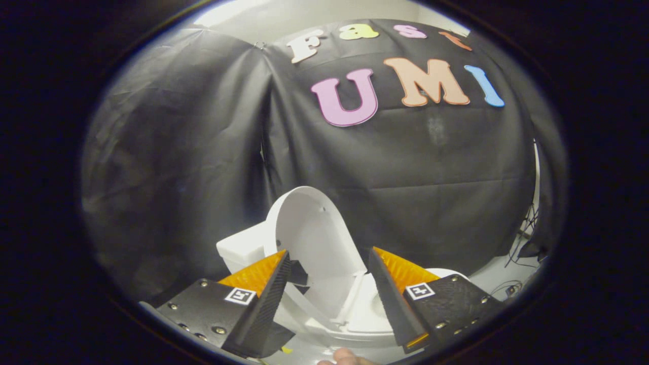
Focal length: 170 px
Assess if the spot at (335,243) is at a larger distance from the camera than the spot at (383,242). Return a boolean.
False
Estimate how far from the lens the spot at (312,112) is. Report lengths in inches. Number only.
30.7
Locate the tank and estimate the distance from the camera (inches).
(241,251), 8.9 in
